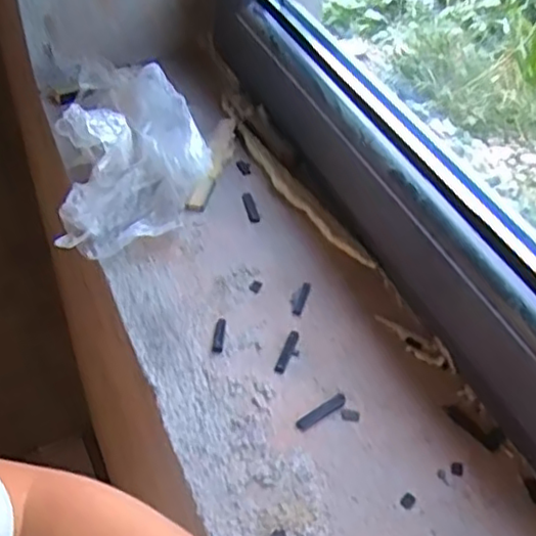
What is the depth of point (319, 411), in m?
0.52
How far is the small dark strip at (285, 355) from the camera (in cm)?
56.4
